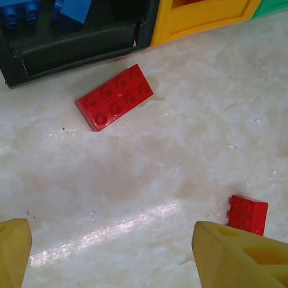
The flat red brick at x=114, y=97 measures 3 cm across.
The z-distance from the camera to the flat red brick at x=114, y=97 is 21 cm.
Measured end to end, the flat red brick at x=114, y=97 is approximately 7 cm.
